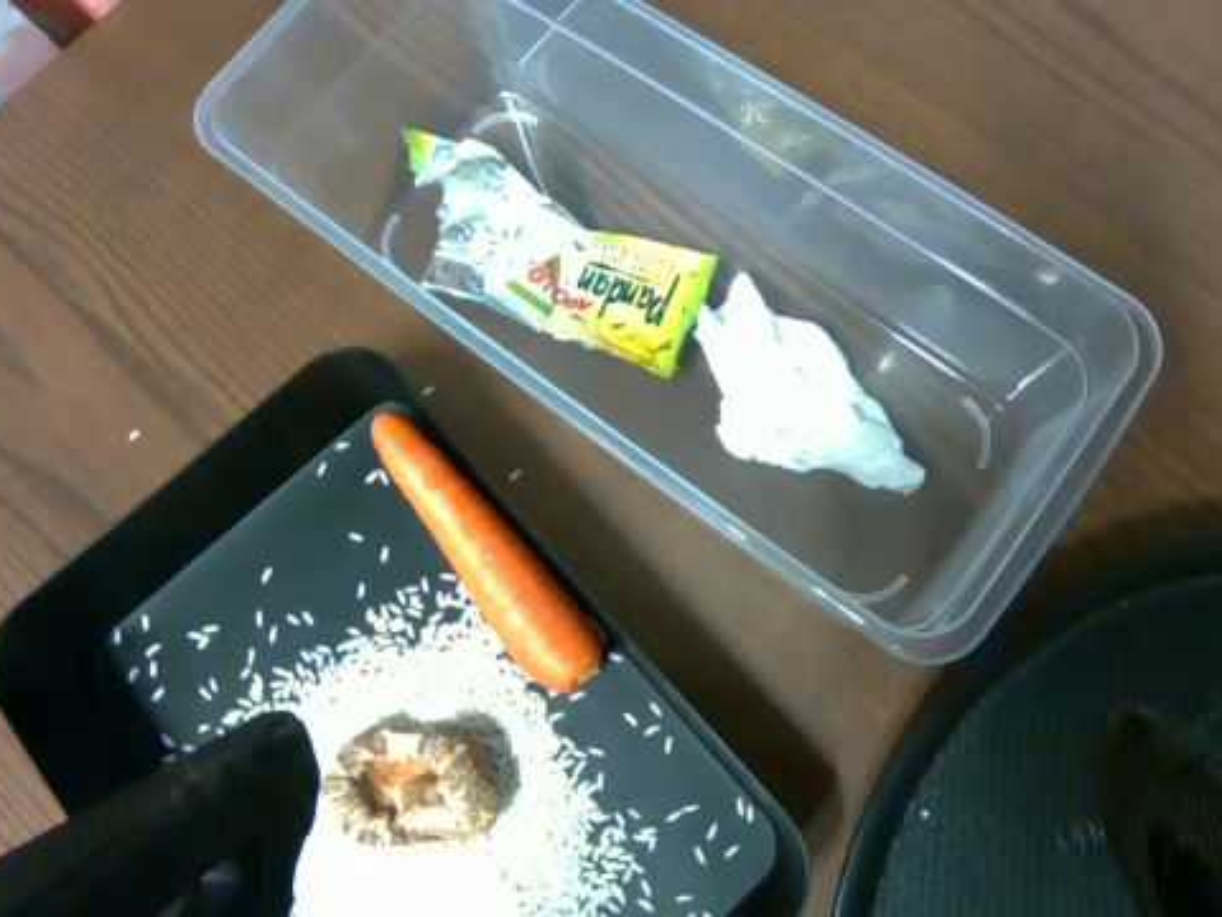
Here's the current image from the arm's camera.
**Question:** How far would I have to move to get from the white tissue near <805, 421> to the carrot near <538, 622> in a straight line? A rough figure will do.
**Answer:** Approx. 0.13 m

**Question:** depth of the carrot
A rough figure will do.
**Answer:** Approx. 0.31 m

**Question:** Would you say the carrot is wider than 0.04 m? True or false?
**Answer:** False

